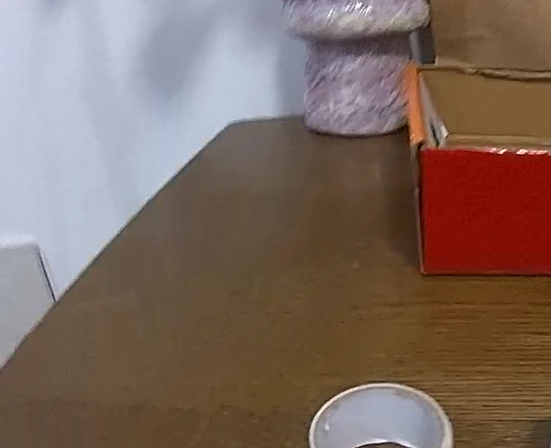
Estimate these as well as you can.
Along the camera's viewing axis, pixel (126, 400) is 9.6 inches out.
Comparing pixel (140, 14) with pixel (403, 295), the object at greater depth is pixel (140, 14).
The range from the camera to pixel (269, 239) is 14.3 inches.
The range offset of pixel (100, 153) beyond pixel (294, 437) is 21.1 inches.
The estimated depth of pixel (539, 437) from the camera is 7.4 inches.
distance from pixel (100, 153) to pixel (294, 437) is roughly 24.0 inches
